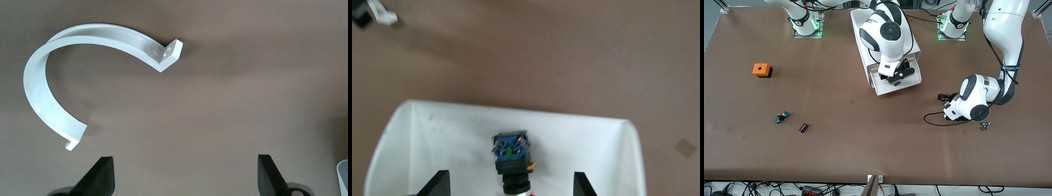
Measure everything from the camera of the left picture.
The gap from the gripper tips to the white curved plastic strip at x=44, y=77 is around 0.187 metres.
